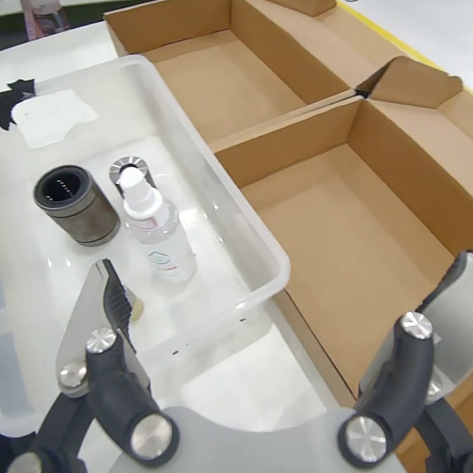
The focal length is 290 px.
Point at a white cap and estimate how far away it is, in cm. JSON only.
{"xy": [145, 203], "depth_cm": 18.4}
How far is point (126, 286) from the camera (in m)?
0.285
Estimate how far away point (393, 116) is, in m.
0.335
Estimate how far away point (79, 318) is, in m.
0.092
